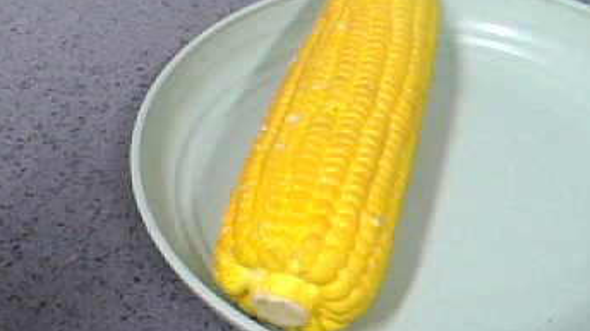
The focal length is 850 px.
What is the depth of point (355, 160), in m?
0.260
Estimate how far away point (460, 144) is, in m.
0.309
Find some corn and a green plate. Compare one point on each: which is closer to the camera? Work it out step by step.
Corn: at (314, 203), depth ~ 24.8 cm
Green plate: at (558, 258), depth ~ 27.6 cm
Depths: 24.8 < 27.6
Closer: corn
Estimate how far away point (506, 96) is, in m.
0.323
